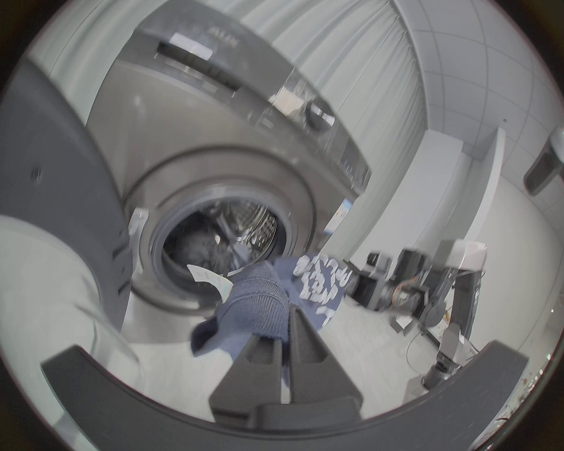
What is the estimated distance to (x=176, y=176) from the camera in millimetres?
179

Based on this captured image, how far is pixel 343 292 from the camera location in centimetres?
19.0

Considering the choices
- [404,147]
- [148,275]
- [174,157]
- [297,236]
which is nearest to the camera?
[174,157]

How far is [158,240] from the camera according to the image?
0.206 m

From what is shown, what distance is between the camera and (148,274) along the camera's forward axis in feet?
0.740

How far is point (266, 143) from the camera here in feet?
0.692

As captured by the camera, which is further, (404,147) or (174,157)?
(404,147)

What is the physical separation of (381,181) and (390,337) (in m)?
1.744

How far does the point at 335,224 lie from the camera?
0.445m

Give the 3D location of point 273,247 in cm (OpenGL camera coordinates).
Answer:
(-2.2, -6.5, -42.8)

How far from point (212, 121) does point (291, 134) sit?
0.119 meters

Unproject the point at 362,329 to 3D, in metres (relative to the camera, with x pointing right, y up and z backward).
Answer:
(0.689, -0.896, -1.055)

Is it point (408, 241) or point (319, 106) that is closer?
point (319, 106)

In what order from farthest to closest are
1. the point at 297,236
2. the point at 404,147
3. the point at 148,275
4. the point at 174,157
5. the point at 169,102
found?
the point at 404,147 → the point at 297,236 → the point at 148,275 → the point at 174,157 → the point at 169,102

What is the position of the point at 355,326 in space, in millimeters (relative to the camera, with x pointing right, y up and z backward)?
(614, -849, -1050)

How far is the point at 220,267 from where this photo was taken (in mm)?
430

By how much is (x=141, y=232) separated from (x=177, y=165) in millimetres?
121

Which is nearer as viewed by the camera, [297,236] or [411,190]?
[297,236]

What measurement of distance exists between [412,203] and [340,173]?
2.525 m

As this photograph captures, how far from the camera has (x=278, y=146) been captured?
223 mm

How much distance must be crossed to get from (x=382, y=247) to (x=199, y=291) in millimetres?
2602

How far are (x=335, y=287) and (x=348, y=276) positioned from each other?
0.027 metres

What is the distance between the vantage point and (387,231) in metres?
2.159
